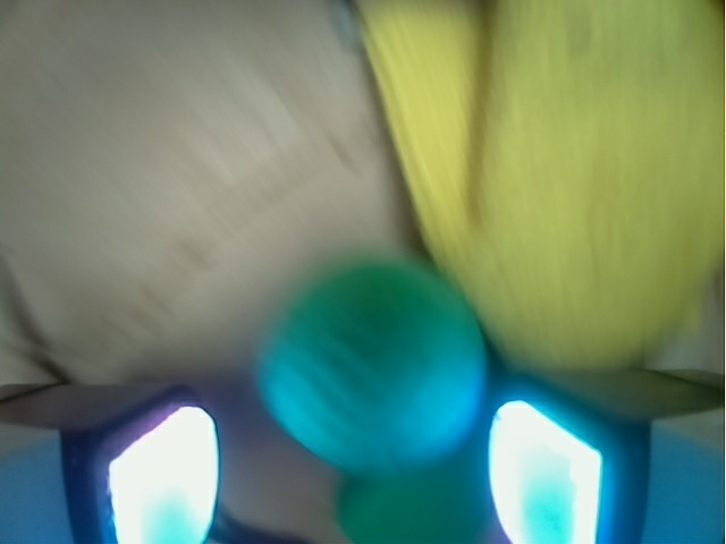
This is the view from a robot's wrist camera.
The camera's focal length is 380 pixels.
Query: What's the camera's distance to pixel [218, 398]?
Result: I'd estimate 7.9 centimetres.
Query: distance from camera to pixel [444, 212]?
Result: Pixel [444, 212] sits about 7.0 centimetres away.
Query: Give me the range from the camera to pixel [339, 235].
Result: It's 7.7 centimetres away.
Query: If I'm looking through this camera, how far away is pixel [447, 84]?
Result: Roughly 6.6 centimetres from the viewpoint.
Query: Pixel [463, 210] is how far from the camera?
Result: That's 7.0 centimetres.
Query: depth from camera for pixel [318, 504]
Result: Somewhere near 8.3 centimetres.
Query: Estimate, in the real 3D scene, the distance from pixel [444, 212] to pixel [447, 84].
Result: roughly 2.3 centimetres
